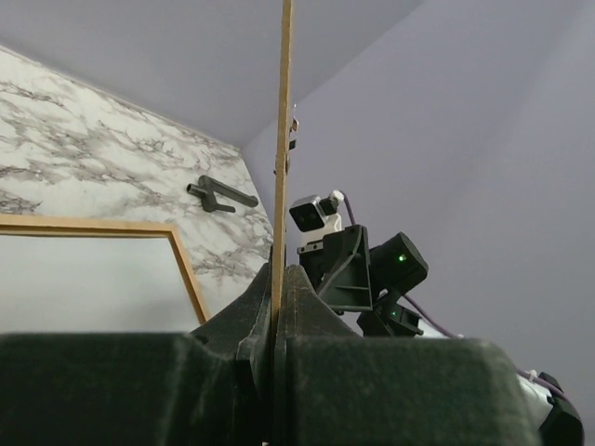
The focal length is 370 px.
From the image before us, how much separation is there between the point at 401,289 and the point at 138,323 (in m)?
0.370

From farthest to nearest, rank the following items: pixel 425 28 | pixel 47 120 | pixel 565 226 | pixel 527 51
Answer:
pixel 425 28
pixel 527 51
pixel 565 226
pixel 47 120

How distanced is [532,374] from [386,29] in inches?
32.44

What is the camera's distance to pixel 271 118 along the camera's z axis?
108.1 centimetres

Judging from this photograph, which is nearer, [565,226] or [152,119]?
[565,226]

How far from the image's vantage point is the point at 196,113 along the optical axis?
89.9 cm

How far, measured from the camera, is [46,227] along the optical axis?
46.2 centimetres

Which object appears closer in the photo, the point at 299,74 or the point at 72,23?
the point at 72,23

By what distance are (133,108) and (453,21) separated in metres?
0.749

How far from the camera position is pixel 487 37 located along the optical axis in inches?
31.60

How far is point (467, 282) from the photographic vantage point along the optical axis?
789mm

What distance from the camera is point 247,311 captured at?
0.093 meters

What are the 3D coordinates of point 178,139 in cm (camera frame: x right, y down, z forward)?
(-28.4, -20.6, 85.1)

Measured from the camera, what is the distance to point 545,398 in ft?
1.460

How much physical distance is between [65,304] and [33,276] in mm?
49

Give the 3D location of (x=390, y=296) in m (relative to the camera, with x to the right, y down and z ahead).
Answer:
(0.122, 0.093, 0.489)

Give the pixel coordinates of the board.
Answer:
[284,139]

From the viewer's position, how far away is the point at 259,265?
2.824 feet
